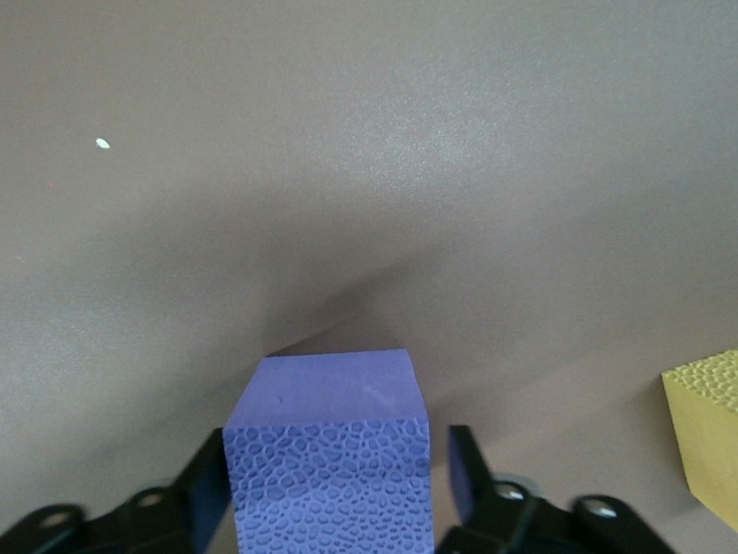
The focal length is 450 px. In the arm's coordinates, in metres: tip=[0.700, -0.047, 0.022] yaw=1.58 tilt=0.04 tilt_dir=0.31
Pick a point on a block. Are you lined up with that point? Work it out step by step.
Block: at (329, 456)
Going straight down, the gripper lands at: (342, 441)
Gap right in the image ≈ -0.003 m
Gap up in the image ≈ 0.013 m, after correcting for the viewing angle (in raw pixels, the point is below the landing spot)
Image right, in the arm's axes = (cos(yaw), sin(yaw)) = (cos(1.58), sin(1.58)) = (-0.009, 1.000)
Image up, in the arm's axes = (-sin(yaw), cos(yaw)) = (-1.000, -0.009)
Move = gap right * image right + gap up * image up = -0.003 * (-0.009, 1.000) + 0.013 * (-1.000, -0.009) = (-0.013, -0.003) m
New position = tip + move = (0.700, -0.047) + (-0.013, -0.003) = (0.687, -0.050) m
Length of the move = sqrt((-0.013)^2 + (-0.003)^2) = 0.013 m
Lined up (within 0.02 m)? 0.013 < 0.02, so yes
